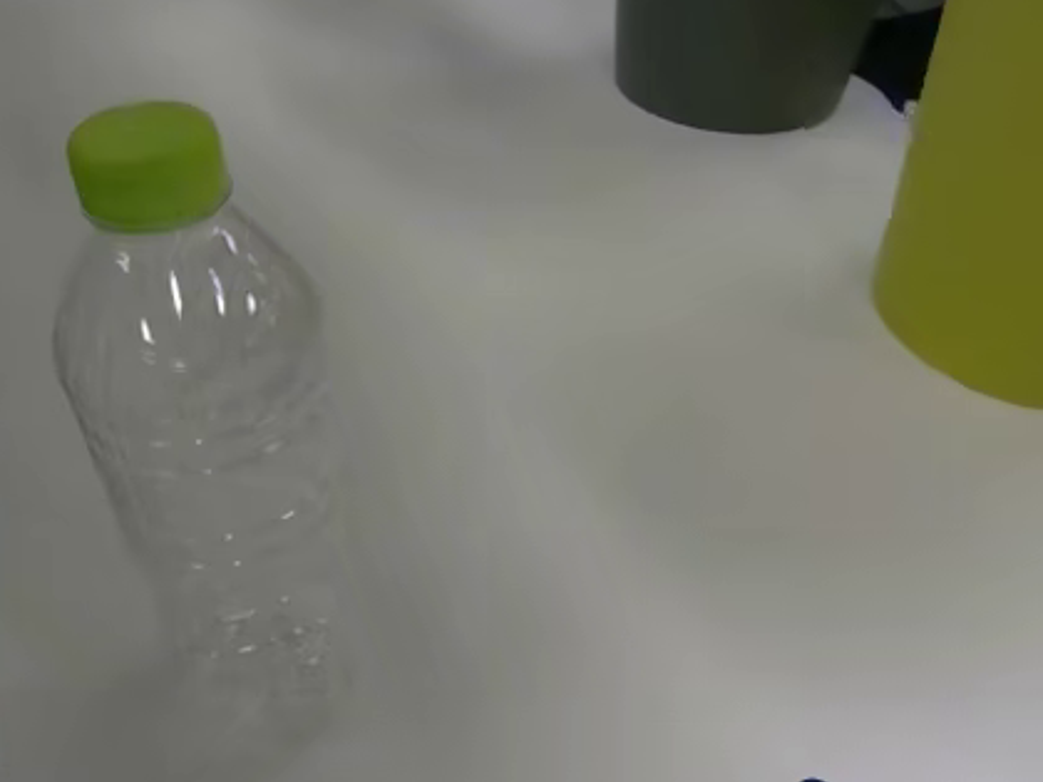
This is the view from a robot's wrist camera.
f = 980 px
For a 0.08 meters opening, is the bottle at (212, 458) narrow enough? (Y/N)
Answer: Y
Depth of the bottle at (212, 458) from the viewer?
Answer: Roughly 0.23 meters
